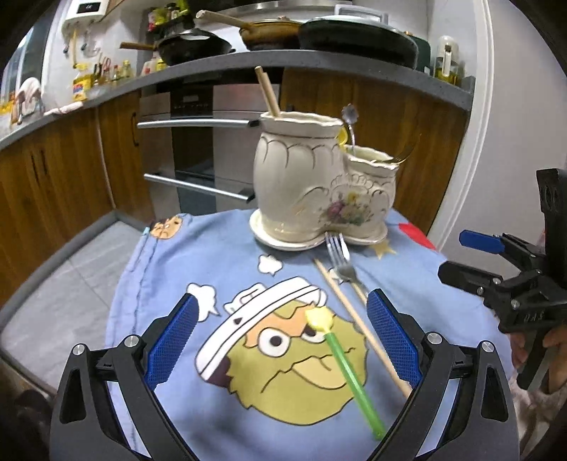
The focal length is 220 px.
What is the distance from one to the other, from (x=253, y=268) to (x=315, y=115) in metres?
0.18

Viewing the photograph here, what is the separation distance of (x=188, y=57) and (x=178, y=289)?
3.328 feet

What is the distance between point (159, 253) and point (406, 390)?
0.28m

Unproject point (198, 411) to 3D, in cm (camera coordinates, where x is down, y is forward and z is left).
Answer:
(12.3, 10.6, 5.9)

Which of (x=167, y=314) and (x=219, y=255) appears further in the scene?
(x=219, y=255)

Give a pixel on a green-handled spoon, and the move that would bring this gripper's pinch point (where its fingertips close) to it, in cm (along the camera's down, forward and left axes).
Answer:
(340, 358), offset (6.7, 2.4, -4.7)

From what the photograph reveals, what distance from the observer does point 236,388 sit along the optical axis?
12.7 cm

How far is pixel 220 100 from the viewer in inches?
19.47

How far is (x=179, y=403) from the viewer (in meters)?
0.11

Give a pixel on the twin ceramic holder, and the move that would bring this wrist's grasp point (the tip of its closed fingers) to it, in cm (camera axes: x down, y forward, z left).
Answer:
(318, 188), offset (-7.8, 6.8, -3.3)

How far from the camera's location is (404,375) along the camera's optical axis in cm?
6.3

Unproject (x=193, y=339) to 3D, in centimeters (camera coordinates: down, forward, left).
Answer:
(8.7, 15.5, 7.5)

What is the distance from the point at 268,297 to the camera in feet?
0.67

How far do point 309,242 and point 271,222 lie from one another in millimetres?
48

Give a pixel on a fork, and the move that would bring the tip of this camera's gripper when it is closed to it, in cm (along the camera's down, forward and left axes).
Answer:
(342,262), offset (-0.3, 11.1, -6.7)

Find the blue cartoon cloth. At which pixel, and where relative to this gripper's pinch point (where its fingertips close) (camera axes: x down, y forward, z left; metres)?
(170, 269), offset (0.003, 0.078, 0.120)

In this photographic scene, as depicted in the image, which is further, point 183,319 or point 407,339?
point 183,319

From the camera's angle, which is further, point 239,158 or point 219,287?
point 239,158

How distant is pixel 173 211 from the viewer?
80.9 centimetres

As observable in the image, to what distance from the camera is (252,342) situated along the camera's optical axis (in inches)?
6.41

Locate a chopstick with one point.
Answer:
[266,92]

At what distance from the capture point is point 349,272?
23.3 cm
